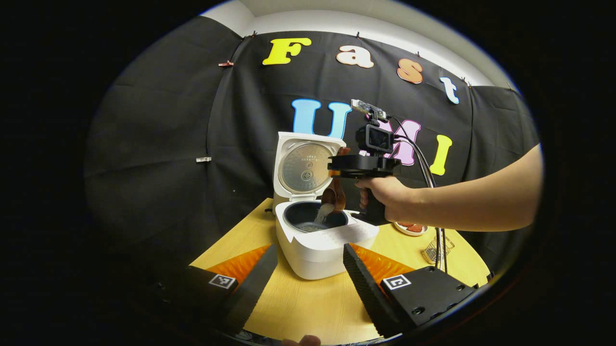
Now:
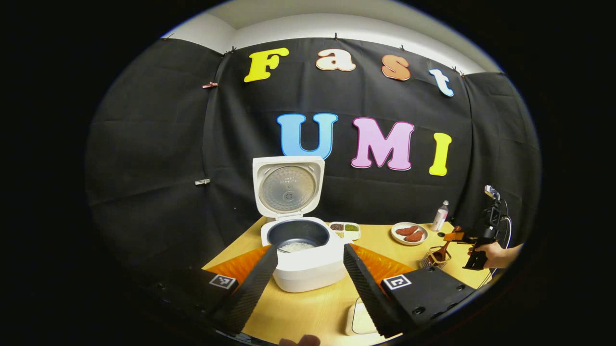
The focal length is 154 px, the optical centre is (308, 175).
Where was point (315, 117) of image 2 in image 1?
[331, 105]
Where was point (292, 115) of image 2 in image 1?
[308, 100]
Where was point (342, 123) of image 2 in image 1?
[356, 114]
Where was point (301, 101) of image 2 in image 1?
[318, 89]
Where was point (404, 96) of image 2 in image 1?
[415, 97]
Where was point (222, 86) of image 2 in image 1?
[238, 66]
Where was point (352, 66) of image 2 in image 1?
[370, 64]
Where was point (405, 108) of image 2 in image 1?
[414, 109]
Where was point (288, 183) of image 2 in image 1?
[308, 161]
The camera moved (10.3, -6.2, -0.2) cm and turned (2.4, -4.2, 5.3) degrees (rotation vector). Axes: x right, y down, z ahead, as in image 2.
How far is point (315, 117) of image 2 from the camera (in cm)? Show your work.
Match in image 1: (331, 105)
Lens distortion: too large to triangulate
Estimated depth ≈ 77.3 cm
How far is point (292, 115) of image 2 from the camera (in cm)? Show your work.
Match in image 1: (308, 100)
Lens distortion: too large to triangulate
Estimated depth ≈ 78.6 cm
